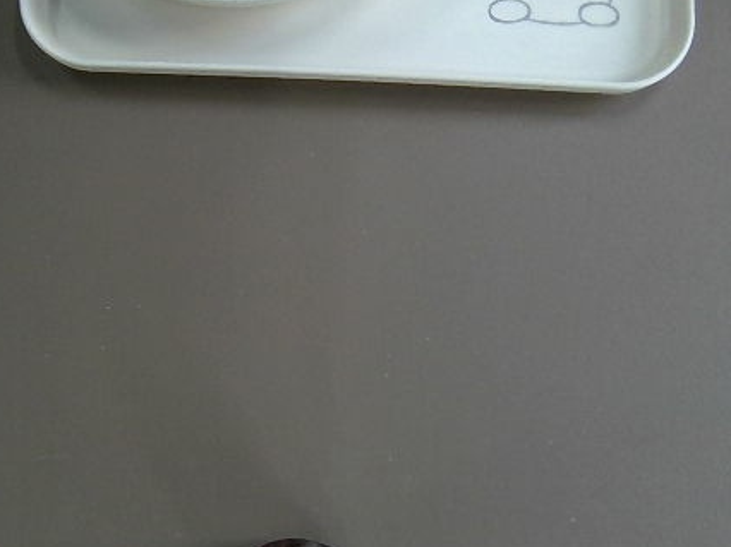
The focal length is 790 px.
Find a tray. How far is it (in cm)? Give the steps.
Position in the image: (450, 12)
Edge pixels: (23, 16), (694, 16)
Span in the image = 694 - 23 = 671 px
Actual span ≈ 30.9 cm
Distance = focal length × actual span / span in the image = 790 × 30.9 / 671 = 36.4 cm
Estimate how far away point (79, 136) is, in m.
0.37
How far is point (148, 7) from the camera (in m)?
0.38
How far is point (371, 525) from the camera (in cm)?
34.6
